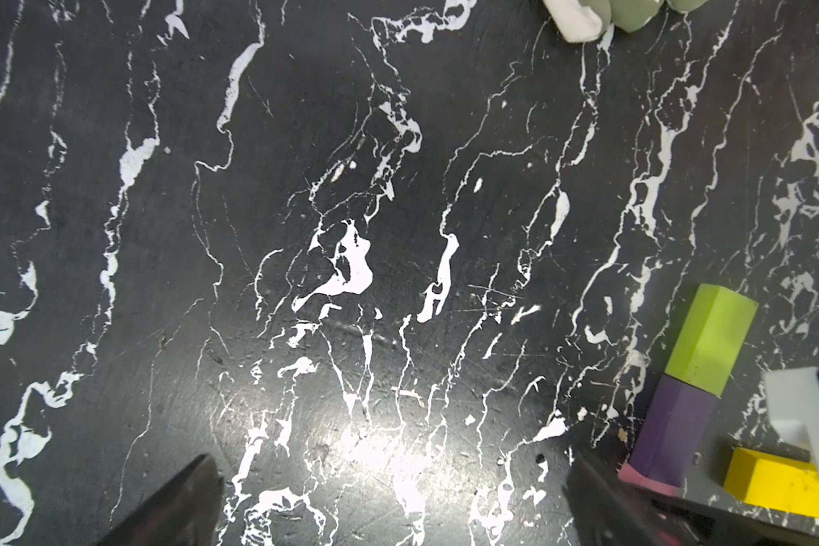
how much to nudge the hand left or right for the purple block near (681,411)

176 millimeters right

How do I reposition the tool tip sideways and up or down so it's aimed at the yellow block near (772,482)?

246 millimeters right / 132 millimeters down

Align with the green block near (719,316): left or right?

right

Question for the scene: gripper goes 50 millimeters ahead in its facing direction — is the green block near (719,316) still beyond it? Return a boolean.

true

Along the approach direction, how far is the yellow block near (772,482) past the fingertips?

89 millimeters

